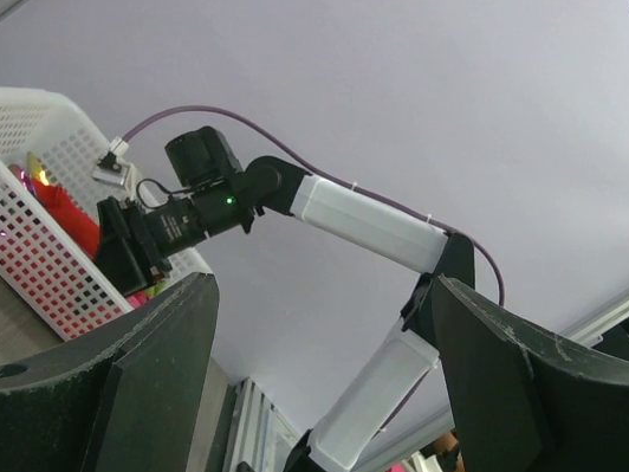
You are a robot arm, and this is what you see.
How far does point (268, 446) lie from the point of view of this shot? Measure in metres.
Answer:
About 0.785 metres
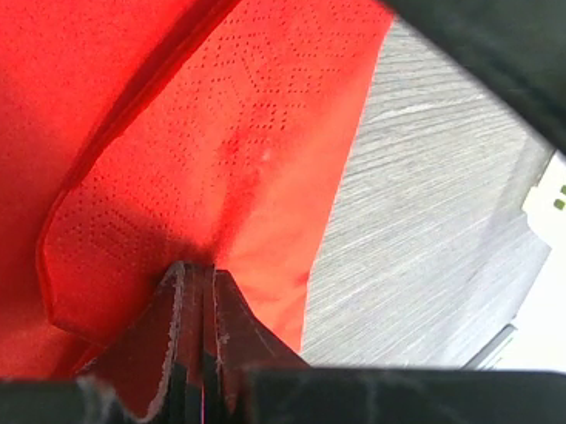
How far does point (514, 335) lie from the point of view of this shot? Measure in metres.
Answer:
About 0.760 metres
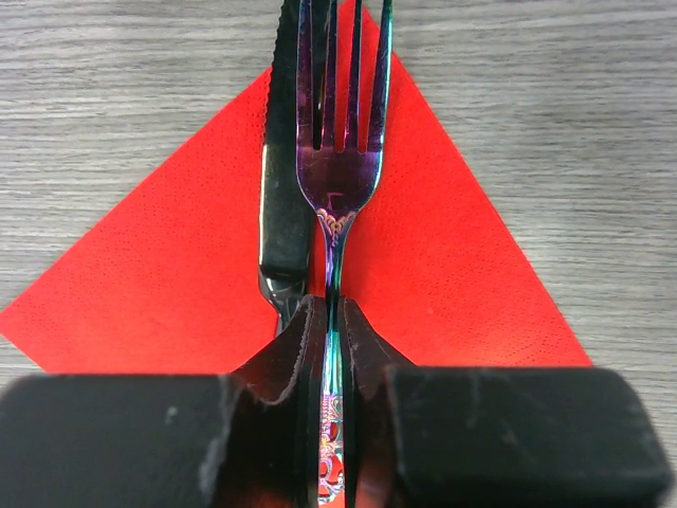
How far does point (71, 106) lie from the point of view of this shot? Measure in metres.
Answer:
About 0.139 metres
